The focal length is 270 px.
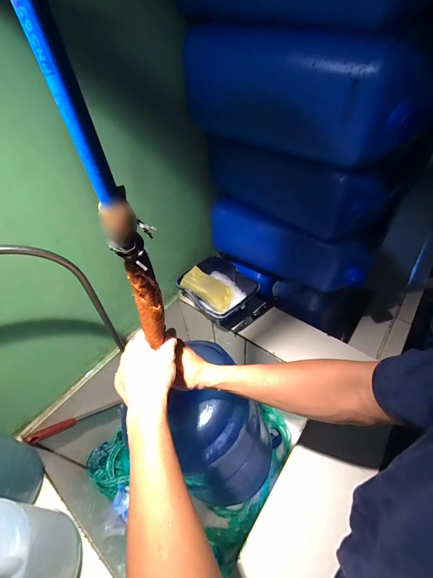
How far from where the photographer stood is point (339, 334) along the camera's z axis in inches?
40.94

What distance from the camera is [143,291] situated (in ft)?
1.107

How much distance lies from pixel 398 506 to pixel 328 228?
0.470 m

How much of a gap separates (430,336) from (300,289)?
2.256ft

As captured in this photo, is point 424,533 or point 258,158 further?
point 258,158

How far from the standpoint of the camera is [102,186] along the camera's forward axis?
24.5 cm

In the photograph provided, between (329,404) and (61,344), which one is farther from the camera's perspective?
(61,344)

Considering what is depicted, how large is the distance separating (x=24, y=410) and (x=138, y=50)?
2.448 feet

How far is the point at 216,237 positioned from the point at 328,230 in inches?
11.99

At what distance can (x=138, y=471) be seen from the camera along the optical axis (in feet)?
0.882

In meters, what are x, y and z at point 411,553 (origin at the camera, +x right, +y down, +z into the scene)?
(0.166, 0.226, 0.230)

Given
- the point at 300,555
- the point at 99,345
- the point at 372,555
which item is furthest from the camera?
the point at 99,345

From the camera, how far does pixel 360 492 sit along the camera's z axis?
0.378 meters

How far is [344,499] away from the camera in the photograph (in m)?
0.481

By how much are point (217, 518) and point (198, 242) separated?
2.556 feet

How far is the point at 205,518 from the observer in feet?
2.423

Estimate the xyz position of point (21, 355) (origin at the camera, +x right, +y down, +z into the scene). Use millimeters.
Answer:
(-390, 133, 539)

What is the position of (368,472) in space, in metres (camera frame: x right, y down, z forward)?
(0.282, 0.339, 0.497)

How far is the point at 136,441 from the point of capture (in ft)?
0.956

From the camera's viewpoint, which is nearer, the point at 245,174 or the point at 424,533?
the point at 424,533

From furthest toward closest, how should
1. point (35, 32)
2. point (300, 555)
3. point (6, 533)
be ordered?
point (300, 555) > point (6, 533) > point (35, 32)

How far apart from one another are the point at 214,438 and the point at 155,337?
0.199m

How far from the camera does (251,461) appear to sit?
57.8 centimetres
